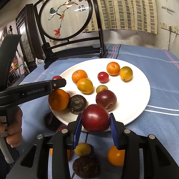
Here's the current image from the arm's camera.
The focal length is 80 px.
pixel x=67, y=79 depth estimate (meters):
0.270
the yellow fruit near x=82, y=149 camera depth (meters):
0.108
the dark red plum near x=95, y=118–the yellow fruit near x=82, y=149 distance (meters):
0.065
